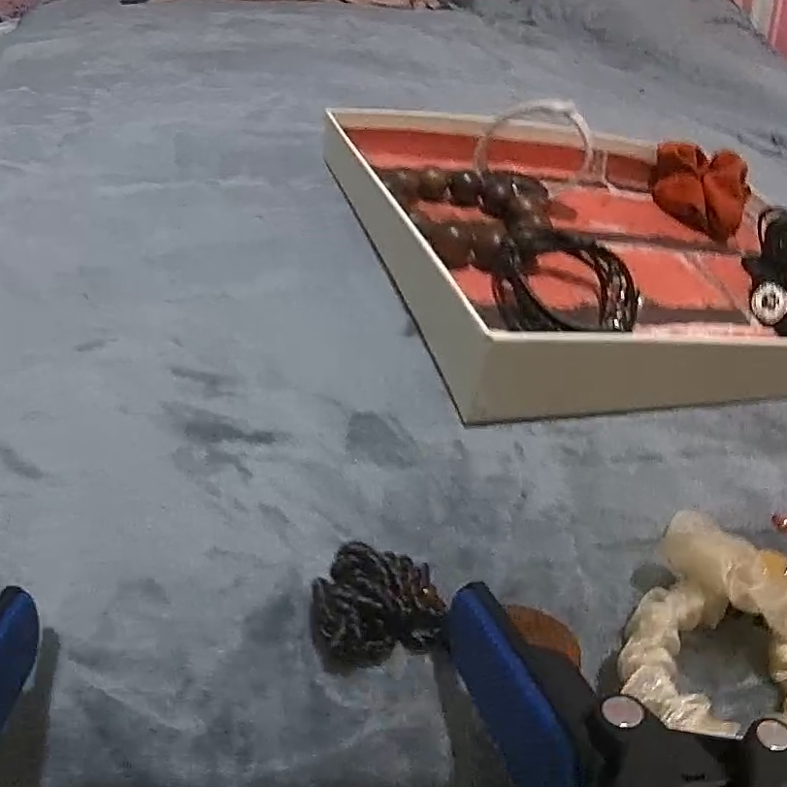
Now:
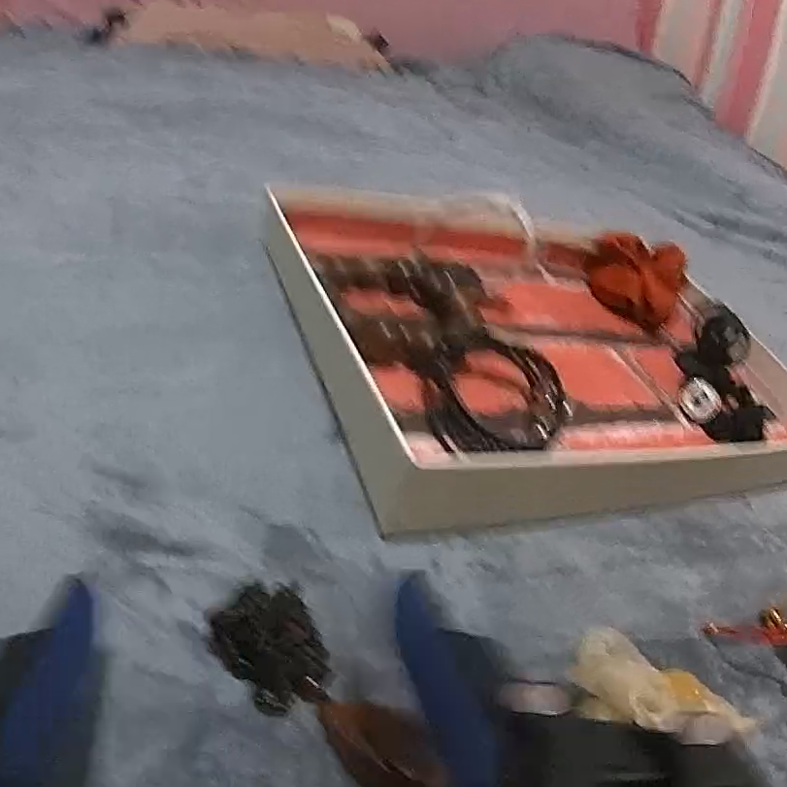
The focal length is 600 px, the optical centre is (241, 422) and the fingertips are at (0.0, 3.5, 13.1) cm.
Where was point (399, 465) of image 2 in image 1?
[477, 346]
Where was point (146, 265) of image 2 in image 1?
[213, 190]
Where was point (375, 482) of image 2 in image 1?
[453, 372]
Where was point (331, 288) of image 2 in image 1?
[399, 196]
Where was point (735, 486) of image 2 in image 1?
out of view
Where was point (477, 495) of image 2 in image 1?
[556, 376]
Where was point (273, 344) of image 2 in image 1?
[344, 252]
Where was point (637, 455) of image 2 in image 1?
[711, 339]
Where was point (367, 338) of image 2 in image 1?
[437, 241]
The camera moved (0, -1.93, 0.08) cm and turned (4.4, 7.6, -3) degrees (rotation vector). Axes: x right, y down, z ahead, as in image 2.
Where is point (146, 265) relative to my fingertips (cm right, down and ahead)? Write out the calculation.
Match in image 1: (213, 190)
Lens distortion: too large to triangulate
Depth ≈ 31.2 cm
Right of the camera ≈ -5.1 cm
Down from the camera ≈ -8.5 cm
From the fingertips = (right, down, depth) - fingertips = (-5.1, -8.5, 31.2) - (0.0, 3.5, 13.1) = (-5.1, -12.0, 18.1) cm
Between the fingers? no
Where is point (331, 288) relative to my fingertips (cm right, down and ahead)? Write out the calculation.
Match in image 1: (399, 196)
Lens distortion: too large to triangulate
Depth ≈ 28.2 cm
Right of the camera ≈ 4.3 cm
Down from the camera ≈ -6.5 cm
From the fingertips = (right, down, depth) - fingertips = (4.3, -6.5, 28.2) - (0.0, 3.5, 13.1) = (4.3, -10.0, 15.1) cm
Between the fingers? no
